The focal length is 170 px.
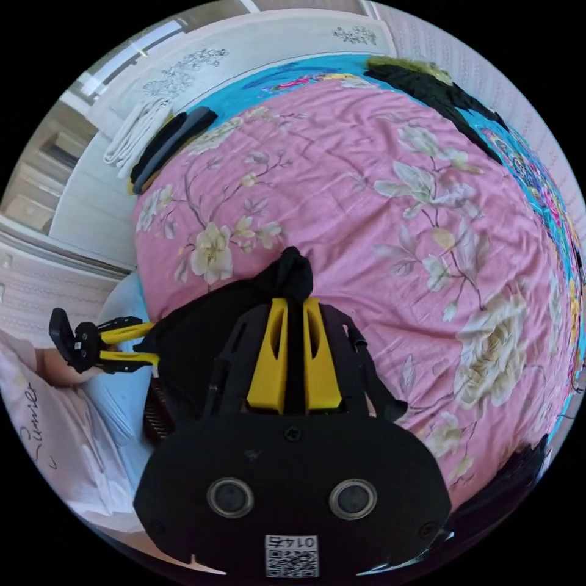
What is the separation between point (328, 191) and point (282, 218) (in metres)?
0.073

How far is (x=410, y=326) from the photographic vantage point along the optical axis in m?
0.161

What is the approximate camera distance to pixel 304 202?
20.4cm

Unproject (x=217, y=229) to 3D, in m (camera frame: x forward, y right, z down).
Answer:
(0.231, -0.115, -0.106)

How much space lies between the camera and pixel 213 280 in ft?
0.724

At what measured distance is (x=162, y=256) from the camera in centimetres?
26.3

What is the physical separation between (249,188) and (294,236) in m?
0.122

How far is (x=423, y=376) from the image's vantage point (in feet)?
0.479

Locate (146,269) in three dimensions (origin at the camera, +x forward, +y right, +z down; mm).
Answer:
(283, -314, -64)

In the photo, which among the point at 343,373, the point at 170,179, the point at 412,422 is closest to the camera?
the point at 343,373

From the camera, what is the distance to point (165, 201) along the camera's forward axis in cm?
28.7

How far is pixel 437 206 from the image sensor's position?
0.163 m

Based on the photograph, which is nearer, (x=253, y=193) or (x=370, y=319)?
(x=370, y=319)

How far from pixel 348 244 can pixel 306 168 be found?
143mm

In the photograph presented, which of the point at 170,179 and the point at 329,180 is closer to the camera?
the point at 329,180

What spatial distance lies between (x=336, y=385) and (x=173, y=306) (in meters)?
0.280

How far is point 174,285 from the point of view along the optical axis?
0.244 metres

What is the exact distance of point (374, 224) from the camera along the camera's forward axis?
0.181m

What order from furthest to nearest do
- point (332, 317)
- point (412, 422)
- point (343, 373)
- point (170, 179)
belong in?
point (170, 179)
point (412, 422)
point (332, 317)
point (343, 373)

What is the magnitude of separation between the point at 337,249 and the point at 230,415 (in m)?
0.182

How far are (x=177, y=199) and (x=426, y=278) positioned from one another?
44.8cm

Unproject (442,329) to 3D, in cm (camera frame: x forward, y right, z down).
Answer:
(15.0, 16.9, 3.4)

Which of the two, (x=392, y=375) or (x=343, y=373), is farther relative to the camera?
(x=392, y=375)
